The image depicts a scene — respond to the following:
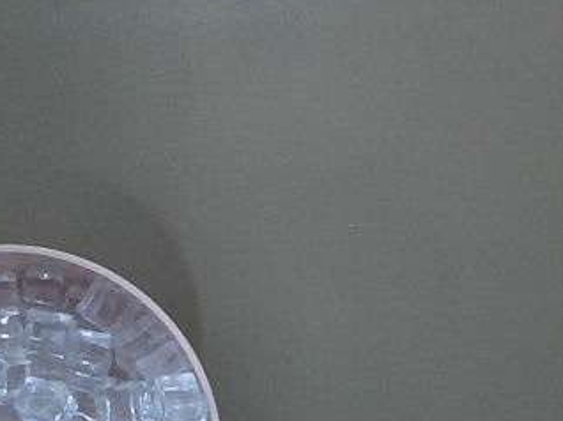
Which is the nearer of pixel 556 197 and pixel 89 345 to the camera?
pixel 89 345

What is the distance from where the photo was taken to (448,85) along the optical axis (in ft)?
1.591

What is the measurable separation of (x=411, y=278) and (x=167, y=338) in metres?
0.160

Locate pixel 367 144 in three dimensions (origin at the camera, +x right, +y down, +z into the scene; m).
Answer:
(0.048, -0.038, 0.480)

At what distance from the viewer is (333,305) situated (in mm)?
477

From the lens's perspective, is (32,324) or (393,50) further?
(393,50)

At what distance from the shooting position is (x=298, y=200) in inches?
18.74

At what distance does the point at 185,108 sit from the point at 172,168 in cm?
3.5

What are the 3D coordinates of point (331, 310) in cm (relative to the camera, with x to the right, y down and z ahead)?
(2.9, 5.8, 47.7)

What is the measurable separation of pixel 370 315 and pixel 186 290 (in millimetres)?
107

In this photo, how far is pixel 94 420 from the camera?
0.412 metres

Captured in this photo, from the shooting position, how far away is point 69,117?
0.464 meters

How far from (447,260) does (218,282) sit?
13.1 centimetres

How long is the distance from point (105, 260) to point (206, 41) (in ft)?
0.457

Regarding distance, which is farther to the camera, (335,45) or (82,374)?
(335,45)

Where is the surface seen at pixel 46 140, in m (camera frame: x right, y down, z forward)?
(-0.135, -0.041, 0.463)

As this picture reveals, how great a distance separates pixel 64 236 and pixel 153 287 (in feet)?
0.195

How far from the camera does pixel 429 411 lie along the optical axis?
0.480 m

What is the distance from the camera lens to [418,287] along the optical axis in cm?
48.2

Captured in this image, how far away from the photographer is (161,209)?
469 millimetres

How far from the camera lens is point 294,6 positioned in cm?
47.7
